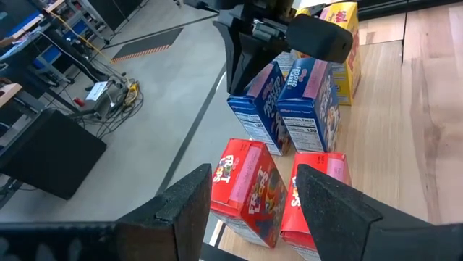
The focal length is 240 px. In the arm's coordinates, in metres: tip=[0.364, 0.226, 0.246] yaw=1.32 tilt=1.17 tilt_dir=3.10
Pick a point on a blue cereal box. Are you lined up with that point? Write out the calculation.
Blue cereal box: pixel (307, 105)
Spot straight below the gripper: (299, 233)
Offset right in the image ≈ 0.032 m
Offset up in the image ≈ 0.117 m
Image right, in the arm's axes = (cos(yaw), sin(yaw)) = (cos(1.32), sin(1.32)) = (0.248, 0.969)
Image up, in the arm's axes = (-sin(yaw), cos(yaw)) = (-0.969, 0.248)
Move = offset right × image right + offset up × image up = 0.032 × (0.248, 0.969) + 0.117 × (-0.969, 0.248) = (-0.105, 0.060) m
Goal = tip + move = (0.364, 0.226) + (-0.105, 0.060) = (0.259, 0.286) m
Length of the move = √((-0.105)² + 0.060²) = 0.121 m
Lined up (within 0.02 m)? 0.121 ≥ 0.02, so no
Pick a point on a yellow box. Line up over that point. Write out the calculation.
Yellow box: pixel (340, 13)
Spot straight below the gripper: (299, 233)
Offset right in the image ≈ 0.105 m
Offset up in the image ≈ 0.244 m
Image right, in the arm's axes = (cos(yaw), sin(yaw)) = (cos(1.32), sin(1.32)) = (0.248, 0.969)
Image up, in the arm's axes = (-sin(yaw), cos(yaw)) = (-0.969, 0.248)
Move = offset right × image right + offset up × image up = 0.105 × (0.248, 0.969) + 0.244 × (-0.969, 0.248) = (-0.210, 0.162) m
Goal = tip + move = (0.364, 0.226) + (-0.210, 0.162) = (0.154, 0.388) m
Length of the move = √((-0.210)² + 0.162²) = 0.265 m
Lined up to begin with (within 0.02 m)? 0.265 ≥ 0.02, so no
